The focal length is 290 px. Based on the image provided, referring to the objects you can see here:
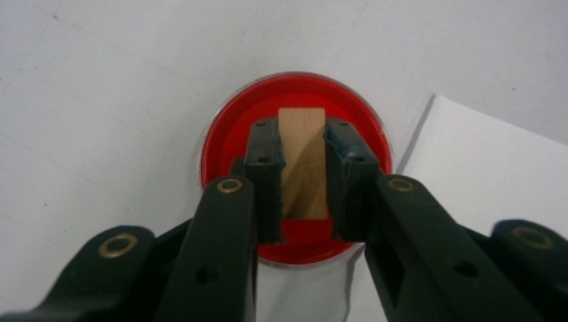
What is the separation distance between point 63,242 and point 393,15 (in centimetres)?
18.2

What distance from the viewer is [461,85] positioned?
0.134 meters

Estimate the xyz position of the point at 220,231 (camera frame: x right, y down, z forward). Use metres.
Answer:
(-0.013, 0.015, 0.060)

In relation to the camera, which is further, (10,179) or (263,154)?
(10,179)

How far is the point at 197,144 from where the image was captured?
0.131m

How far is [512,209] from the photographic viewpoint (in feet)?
0.415

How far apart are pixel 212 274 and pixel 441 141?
0.118 m

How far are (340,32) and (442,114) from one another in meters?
0.061

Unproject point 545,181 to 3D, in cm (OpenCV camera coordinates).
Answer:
(11.6, 0.9, 12.8)

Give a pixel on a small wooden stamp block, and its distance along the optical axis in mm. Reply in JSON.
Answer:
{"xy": [303, 154], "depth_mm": 101}

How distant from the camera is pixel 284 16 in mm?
139

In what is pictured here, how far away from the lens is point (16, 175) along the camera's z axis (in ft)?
0.423

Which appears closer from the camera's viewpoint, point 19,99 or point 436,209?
point 436,209

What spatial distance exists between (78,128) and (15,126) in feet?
0.094

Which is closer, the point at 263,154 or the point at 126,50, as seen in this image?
the point at 263,154

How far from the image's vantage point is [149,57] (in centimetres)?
13.6

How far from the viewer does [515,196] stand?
0.127m

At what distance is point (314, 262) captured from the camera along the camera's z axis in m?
0.110
